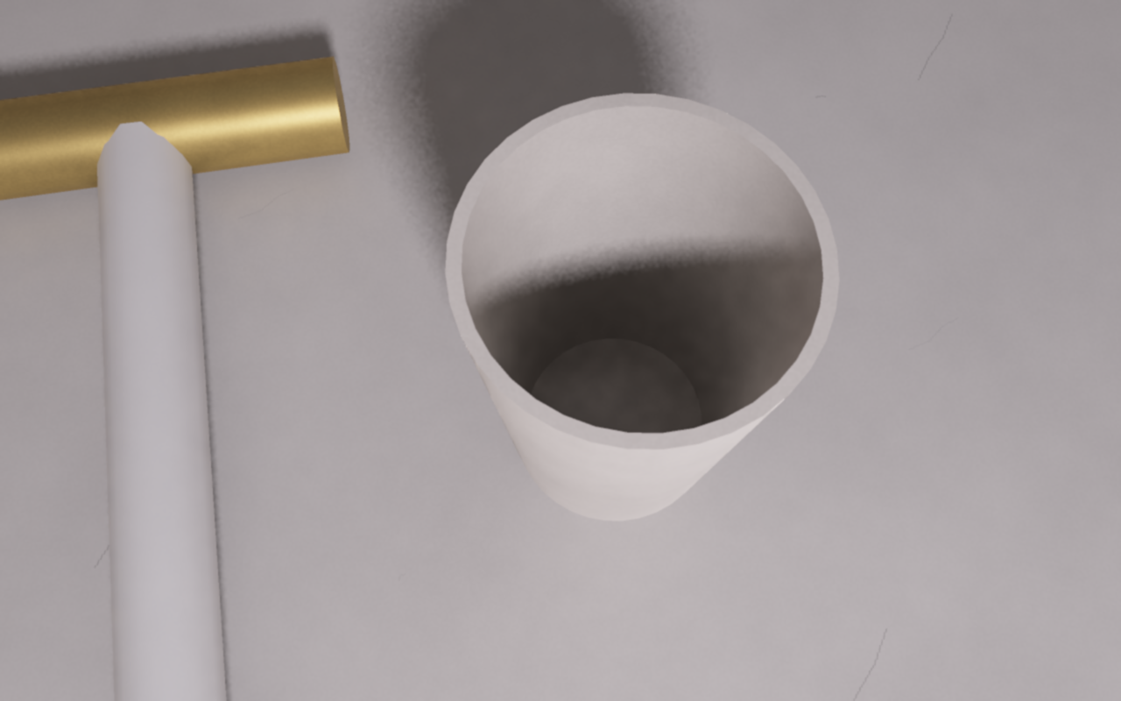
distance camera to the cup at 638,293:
304 mm
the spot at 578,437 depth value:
216 mm
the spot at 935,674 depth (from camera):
298 mm
